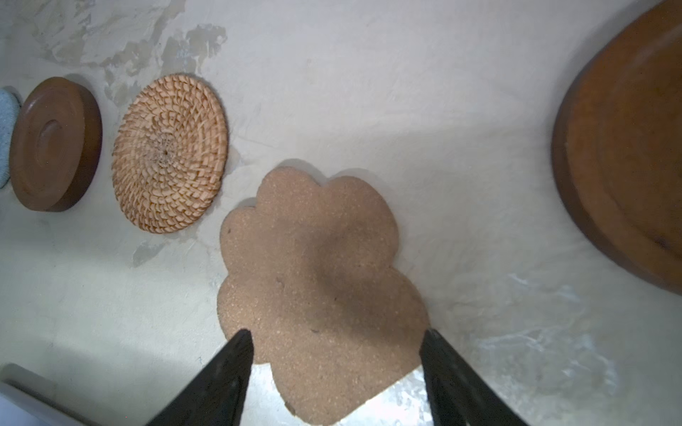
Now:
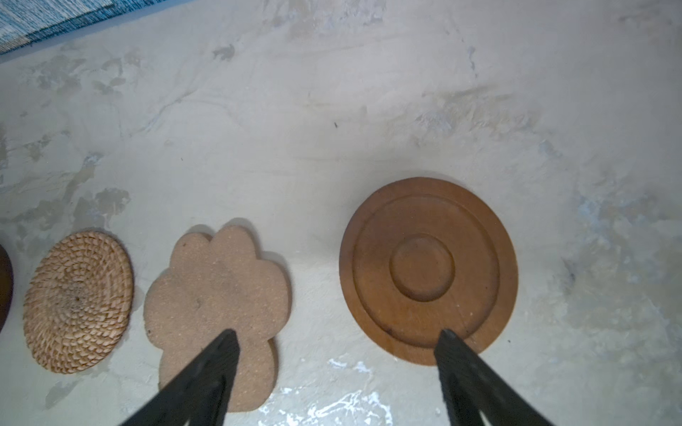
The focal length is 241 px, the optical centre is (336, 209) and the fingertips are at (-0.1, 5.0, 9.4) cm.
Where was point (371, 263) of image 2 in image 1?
[634, 127]
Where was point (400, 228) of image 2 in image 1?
out of view
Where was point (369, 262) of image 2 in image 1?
[632, 125]
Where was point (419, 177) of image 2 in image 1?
out of view
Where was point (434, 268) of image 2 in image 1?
out of view
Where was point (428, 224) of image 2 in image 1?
out of view
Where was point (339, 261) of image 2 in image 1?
[553, 129]
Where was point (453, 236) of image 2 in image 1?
out of view
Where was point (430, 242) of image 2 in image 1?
out of view
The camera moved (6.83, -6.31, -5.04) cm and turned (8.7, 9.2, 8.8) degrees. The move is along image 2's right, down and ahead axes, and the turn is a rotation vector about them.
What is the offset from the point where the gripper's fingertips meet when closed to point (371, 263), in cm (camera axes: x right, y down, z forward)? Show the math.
Match in image 1: (634, 127)
Lens distortion: small
Corrected for the turn = (634, 127) rotated by (-8.7, -9.2, -8.8) degrees = (532, 142)
Parallax in x = 532 - 371 = 161 px
Pixels from centre = 532 - 336 = 196 px
Depth = (focal length × move right - pixels from centre × move ahead) / parallax = (241 × 6.83 - 196 × (-5.04)) / 161 = (1646.03 - (-987.84)) / 161 = 2633.87 / 161 = 16.4 cm
Right of the camera ≈ 2.3 cm
Down from the camera ≈ 3.5 cm
Offset = (right, down, depth) - fingertips = (2.3, 3.5, 16.4) - (-0.1, 5.0, 9.4) = (2.4, -1.5, 7.0) cm
If I closed now, would that point be between the fingertips? no
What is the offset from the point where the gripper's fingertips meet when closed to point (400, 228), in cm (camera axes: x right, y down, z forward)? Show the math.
Match in image 1: out of view, so can't triangulate
Estimated depth ≈ 16.3 cm
Right of the camera = (x - centre x) × depth / focal length = (400 - 336) × 16.3 / 241 = 4.3 cm
Down from the camera = (y - centre y) × depth / focal length = (228 - 209) × 16.3 / 241 = 1.3 cm
Offset = (right, down, depth) - fingertips = (4.3, 1.3, 16.3) - (-0.1, 5.0, 9.4) = (4.4, -3.7, 6.9) cm
If I closed now, would that point be between the fingertips? no
